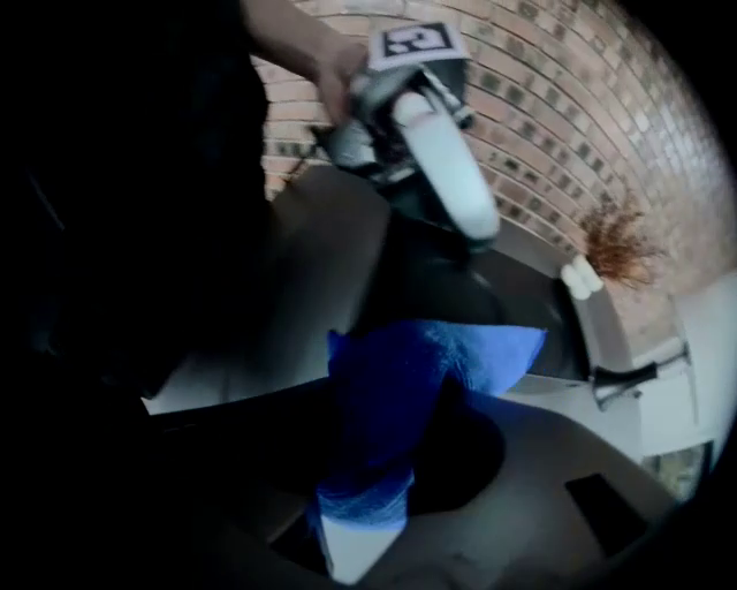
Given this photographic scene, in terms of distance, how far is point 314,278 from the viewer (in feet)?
0.683

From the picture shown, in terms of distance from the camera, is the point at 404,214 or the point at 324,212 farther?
the point at 324,212

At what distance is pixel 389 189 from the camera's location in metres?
0.163

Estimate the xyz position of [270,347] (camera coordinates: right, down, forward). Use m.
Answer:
(-0.102, 0.057, 0.161)

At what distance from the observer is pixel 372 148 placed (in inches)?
4.30

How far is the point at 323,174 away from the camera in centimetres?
34.7

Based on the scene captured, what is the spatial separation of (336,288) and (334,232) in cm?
10.0

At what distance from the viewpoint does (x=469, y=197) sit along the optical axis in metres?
0.075

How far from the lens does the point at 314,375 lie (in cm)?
15.3

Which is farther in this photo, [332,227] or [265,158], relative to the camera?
[265,158]

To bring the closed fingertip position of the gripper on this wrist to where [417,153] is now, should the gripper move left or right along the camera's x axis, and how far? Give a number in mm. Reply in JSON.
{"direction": "right", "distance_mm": 33}

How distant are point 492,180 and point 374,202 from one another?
1.303 ft

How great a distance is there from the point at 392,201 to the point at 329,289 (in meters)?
0.122

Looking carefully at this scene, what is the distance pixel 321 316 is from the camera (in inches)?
7.29

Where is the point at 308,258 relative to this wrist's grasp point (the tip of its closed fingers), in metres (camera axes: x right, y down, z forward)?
(-0.074, -0.097, 0.115)

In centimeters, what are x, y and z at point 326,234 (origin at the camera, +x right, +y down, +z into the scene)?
(-6.4, -8.6, 24.9)

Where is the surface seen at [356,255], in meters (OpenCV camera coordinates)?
(-0.018, -0.051, 0.236)

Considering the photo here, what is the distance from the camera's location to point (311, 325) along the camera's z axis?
178 mm

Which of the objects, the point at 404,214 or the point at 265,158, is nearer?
the point at 404,214

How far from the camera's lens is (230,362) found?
0.481ft

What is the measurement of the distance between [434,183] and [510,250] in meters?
0.355

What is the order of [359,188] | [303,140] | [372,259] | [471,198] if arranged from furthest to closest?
[303,140] → [359,188] → [372,259] → [471,198]

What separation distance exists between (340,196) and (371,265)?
0.577 ft

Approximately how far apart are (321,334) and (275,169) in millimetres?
667

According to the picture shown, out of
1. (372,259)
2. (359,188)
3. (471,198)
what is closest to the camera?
(471,198)

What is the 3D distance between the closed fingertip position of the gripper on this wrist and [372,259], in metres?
0.162

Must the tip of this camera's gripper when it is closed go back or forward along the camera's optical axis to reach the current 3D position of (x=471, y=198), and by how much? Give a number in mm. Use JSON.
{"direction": "back", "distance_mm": 32}
